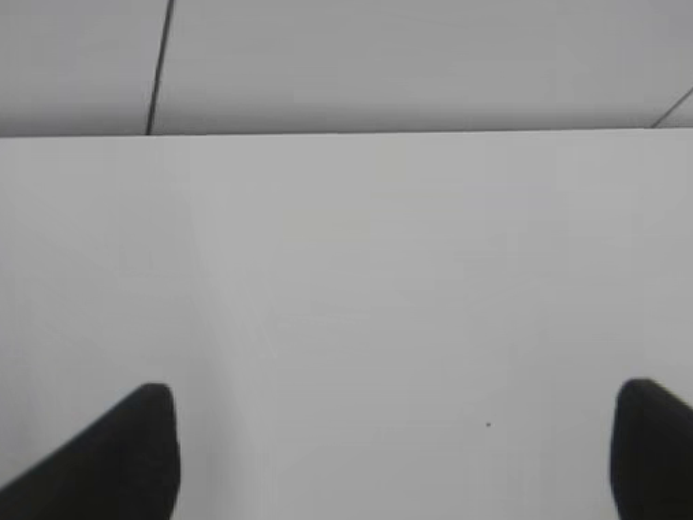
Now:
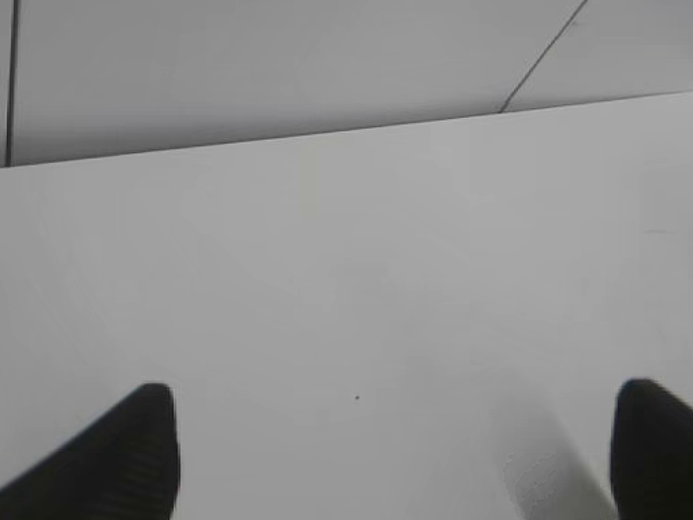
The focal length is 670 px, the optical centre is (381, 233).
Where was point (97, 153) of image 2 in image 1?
[233, 132]
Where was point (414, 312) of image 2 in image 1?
[538, 337]
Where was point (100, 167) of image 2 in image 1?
[234, 146]
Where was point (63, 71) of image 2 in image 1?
[211, 46]
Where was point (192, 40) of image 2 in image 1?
[340, 24]
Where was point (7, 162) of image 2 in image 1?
[148, 130]
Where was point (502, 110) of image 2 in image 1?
[656, 124]
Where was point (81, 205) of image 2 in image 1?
[212, 183]
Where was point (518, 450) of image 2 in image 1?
hidden
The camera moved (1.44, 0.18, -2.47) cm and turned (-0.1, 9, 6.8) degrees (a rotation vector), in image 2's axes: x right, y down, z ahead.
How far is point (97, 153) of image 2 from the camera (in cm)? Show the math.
Same point in image 1: (233, 132)
Lens distortion: small
Without the rotation = (233, 132) rotated by (0.1, -9, -6.8) degrees = (106, 151)
Parallax in x = 106 - 97 = 9 px, too small to triangulate
Estimated depth ≈ 40.4 cm
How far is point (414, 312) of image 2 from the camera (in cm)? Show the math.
Same point in image 1: (538, 337)
Lens distortion: small
Without the rotation = (538, 337) rotated by (0.1, -9, -6.8) degrees = (441, 321)
Parallax in x = 441 - 414 = 27 px
Pixels from centre = 441 - 381 = 60 px
Depth = (focal length · move right - pixels from centre · move ahead) / parallax = (670 · 1.44 - 60 · (-2.47)) / 27 = (964.8 - (-148.2)) / 27 = 1113 / 27 = 41.2 cm
